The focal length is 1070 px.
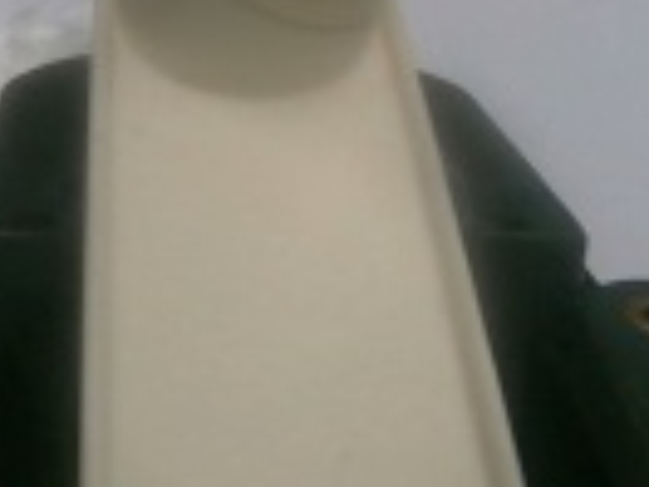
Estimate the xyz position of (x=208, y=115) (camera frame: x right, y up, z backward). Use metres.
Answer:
(-0.010, 0.011, -0.089)

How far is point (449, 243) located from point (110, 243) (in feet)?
0.08

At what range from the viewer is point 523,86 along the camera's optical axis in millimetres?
320

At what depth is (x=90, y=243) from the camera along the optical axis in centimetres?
8.0

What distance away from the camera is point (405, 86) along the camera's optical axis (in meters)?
0.09

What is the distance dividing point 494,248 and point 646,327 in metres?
0.01

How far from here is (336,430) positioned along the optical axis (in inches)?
2.95

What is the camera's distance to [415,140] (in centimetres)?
9.1

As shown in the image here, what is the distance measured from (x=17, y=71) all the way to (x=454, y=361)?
0.714 feet

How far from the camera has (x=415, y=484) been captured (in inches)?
2.89

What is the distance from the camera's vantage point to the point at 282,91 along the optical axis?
92mm

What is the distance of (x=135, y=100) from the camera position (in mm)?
89

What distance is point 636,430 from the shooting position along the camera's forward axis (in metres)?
0.07

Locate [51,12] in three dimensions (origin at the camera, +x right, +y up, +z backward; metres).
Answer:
(-0.077, 0.065, -0.289)

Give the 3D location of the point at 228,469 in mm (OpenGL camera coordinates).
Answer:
(-7, -15, -72)

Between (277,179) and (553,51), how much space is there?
26.3 centimetres
